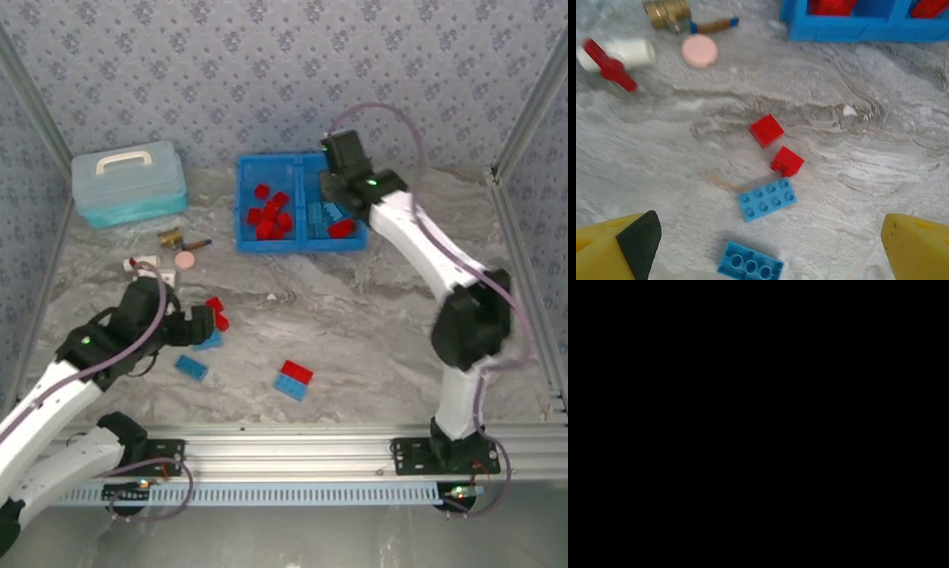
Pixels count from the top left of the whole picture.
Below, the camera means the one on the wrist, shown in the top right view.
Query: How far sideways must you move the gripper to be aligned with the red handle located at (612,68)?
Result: 7.0 inches to the left
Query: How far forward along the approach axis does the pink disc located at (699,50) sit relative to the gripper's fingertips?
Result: 10.3 inches
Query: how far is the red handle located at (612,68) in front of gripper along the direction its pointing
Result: 7.7 inches
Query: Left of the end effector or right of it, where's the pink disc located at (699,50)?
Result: Left
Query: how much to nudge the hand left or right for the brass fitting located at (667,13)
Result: 5.5 inches to the left
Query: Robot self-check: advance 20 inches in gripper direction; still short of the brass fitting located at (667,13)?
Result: No
